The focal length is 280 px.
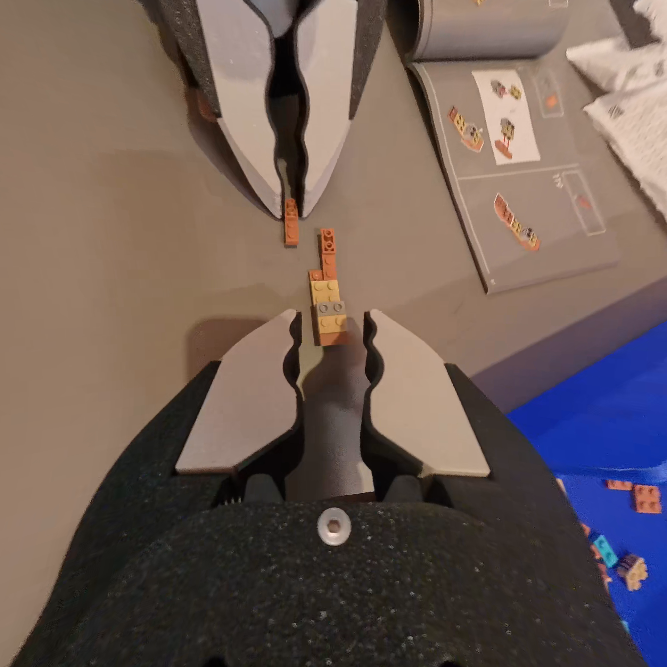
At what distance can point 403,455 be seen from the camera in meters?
0.066

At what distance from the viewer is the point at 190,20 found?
0.363 ft

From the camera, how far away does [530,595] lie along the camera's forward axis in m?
0.043

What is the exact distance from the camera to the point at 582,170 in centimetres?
22.9

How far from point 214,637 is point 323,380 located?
12.7cm

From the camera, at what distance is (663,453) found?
0.255ft

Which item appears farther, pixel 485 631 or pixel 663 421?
pixel 663 421

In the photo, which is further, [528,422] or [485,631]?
[528,422]

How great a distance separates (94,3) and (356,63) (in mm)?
197

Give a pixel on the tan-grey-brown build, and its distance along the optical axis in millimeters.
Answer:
(327, 307), 163 millimeters

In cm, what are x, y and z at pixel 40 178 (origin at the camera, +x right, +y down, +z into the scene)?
(-16.5, -8.7, 15.7)

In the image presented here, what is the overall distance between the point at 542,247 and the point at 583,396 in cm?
11.8

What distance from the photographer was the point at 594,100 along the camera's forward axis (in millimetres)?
252

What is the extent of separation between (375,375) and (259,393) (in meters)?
0.041

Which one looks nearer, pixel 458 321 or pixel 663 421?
pixel 663 421

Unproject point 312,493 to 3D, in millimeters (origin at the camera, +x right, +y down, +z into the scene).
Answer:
(-11, 86, 151)

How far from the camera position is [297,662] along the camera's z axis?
0.120ft

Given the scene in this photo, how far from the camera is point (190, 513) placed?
5.4 cm
